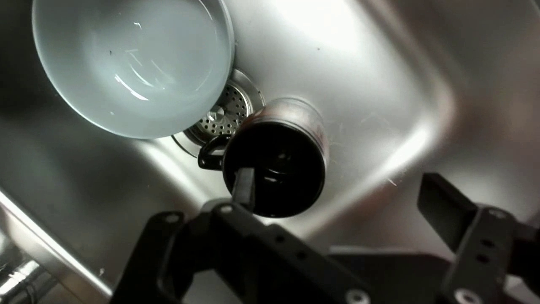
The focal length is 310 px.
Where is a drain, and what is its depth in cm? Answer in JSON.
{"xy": [241, 101], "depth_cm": 34.4}
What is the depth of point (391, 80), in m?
0.322
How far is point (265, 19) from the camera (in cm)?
31.9
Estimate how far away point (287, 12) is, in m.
0.315
